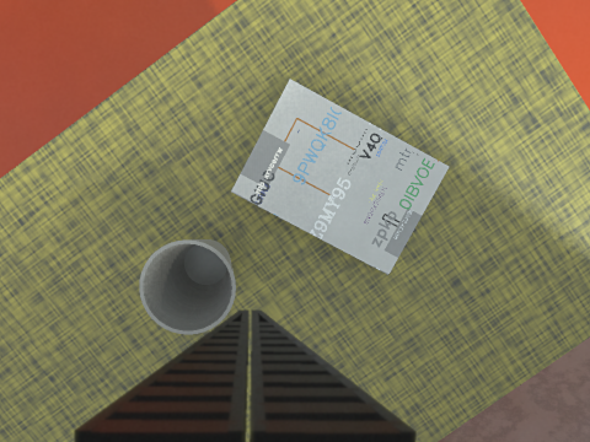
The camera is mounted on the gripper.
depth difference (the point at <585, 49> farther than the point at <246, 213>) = 76.5 cm
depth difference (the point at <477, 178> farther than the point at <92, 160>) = 6.0 cm
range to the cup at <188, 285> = 31.2 cm
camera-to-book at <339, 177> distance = 32.5 cm
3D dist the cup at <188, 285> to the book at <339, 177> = 19.5 cm
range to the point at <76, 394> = 32.1 cm
